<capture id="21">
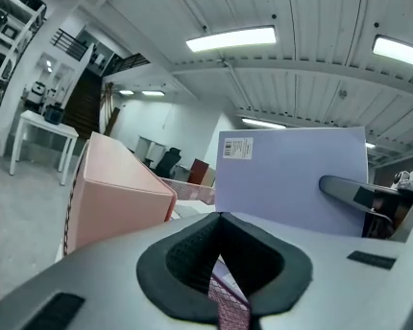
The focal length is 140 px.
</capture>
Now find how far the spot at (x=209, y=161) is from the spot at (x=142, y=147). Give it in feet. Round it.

Approximately 7 ft

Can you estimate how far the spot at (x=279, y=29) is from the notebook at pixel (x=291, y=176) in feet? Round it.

Approximately 7 ft

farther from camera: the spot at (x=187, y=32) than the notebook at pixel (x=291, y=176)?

Yes

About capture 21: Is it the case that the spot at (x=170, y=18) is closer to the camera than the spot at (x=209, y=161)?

Yes

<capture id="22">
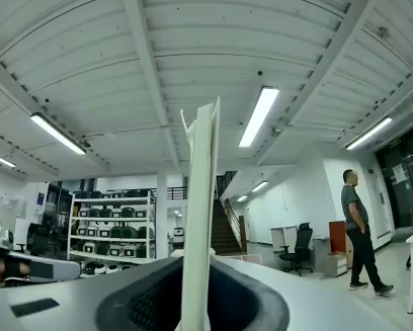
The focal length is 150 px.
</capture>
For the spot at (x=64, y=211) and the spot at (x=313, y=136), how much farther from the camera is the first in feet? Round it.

Approximately 7 ft

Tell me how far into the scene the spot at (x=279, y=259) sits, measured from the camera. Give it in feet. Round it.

Approximately 11 ft

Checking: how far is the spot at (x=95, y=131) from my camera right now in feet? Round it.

Approximately 8 ft

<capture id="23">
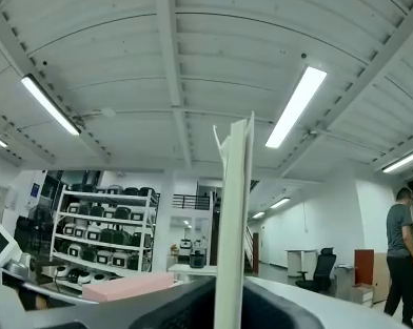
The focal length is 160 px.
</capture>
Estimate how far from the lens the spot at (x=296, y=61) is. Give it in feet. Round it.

Approximately 5 ft

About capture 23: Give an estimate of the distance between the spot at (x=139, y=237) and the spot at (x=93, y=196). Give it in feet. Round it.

Approximately 4 ft

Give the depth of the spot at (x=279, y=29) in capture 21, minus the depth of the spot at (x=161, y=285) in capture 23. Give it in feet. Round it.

3 ft

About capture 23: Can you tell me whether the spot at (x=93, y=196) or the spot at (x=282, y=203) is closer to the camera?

The spot at (x=93, y=196)

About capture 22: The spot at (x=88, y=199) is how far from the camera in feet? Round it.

Approximately 10 ft

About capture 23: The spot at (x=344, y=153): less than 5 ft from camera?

No

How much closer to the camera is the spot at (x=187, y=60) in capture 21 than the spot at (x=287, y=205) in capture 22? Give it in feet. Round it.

5 ft

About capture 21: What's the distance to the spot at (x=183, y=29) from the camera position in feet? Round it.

Approximately 6 ft

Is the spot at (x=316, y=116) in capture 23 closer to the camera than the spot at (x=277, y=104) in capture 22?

Yes

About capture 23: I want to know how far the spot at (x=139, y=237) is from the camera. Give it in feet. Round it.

Approximately 8 ft

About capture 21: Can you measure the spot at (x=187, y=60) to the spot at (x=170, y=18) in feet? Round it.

Approximately 3 ft

